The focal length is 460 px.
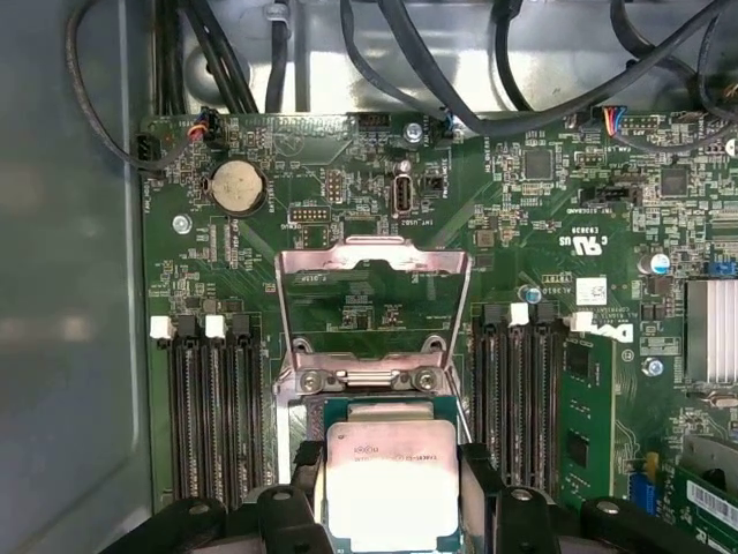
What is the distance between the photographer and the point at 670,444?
0.633 ft

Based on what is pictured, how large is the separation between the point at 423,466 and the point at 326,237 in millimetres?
94

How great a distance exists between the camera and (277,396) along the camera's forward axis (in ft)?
0.61

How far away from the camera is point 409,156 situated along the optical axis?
0.612ft

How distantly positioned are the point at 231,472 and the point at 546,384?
134 millimetres

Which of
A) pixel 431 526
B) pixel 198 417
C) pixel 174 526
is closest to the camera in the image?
pixel 174 526

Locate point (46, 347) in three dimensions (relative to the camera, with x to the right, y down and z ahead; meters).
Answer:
(-0.092, 0.019, 0.130)

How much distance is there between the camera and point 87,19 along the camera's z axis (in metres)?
0.15

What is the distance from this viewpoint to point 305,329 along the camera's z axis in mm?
187

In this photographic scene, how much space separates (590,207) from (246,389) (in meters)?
0.16

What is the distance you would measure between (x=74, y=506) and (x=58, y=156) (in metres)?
0.11

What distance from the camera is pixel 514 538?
9.0cm

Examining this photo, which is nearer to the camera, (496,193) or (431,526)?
(431,526)

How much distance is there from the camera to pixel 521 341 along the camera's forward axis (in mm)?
186

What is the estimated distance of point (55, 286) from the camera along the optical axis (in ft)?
0.44

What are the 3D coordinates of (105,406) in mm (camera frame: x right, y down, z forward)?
(-92, 44, 160)

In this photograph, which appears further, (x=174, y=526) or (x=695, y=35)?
(x=695, y=35)

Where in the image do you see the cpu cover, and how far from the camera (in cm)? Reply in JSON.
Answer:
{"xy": [374, 248], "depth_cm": 13.7}
